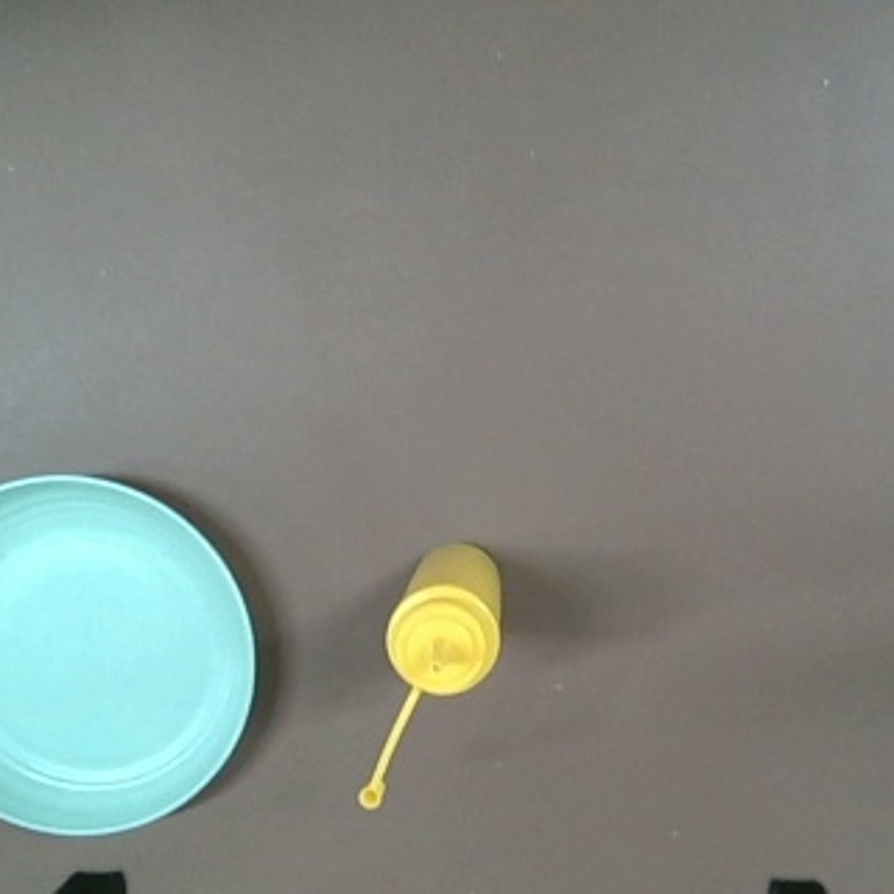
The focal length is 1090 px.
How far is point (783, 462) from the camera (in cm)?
59.1
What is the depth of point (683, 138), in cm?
56.9
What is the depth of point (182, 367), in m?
0.584
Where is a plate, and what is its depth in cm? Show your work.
Location: (71, 641)
Edges: (69, 476), (69, 833)
Size in the image = 833 − 476 = 357 px
Physical size ≈ 19.8 cm
Depth = focal length × physical size ÷ size in the image = 1090 × 19.8 ÷ 357 = 60.5 cm
